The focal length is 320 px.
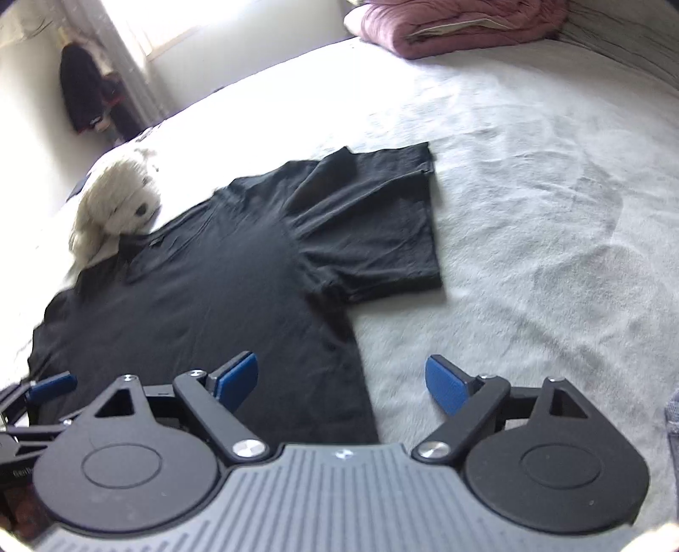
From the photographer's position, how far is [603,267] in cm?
14.9

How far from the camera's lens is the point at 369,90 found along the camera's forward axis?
1.480 ft

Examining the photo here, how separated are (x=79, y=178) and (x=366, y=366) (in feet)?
8.378

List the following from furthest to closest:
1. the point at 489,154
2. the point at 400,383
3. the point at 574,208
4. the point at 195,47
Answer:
the point at 195,47 → the point at 489,154 → the point at 574,208 → the point at 400,383

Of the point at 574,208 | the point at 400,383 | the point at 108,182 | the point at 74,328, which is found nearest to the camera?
the point at 400,383

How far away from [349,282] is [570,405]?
149 mm

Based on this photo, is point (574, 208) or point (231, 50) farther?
point (231, 50)

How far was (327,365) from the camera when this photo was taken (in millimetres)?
171

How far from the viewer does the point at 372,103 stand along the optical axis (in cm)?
40.3

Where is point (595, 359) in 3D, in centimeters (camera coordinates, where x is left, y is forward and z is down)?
(-13.2, 12.1, 4.1)

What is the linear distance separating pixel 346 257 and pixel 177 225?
244 mm

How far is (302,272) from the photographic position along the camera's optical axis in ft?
0.726

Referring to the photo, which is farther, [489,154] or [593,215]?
[489,154]

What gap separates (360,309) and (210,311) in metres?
0.119

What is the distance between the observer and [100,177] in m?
0.347

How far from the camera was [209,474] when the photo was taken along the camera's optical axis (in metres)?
0.045

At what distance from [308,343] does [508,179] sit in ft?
0.654

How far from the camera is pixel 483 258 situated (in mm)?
186

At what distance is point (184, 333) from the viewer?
0.224 m

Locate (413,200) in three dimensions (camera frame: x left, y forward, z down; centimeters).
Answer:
(-5.6, 23.4, -6.3)

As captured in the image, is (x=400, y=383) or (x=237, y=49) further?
(x=237, y=49)

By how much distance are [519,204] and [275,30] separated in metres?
2.305

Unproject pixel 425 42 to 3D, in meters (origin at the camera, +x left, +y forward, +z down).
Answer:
(-0.182, 0.521, -0.519)
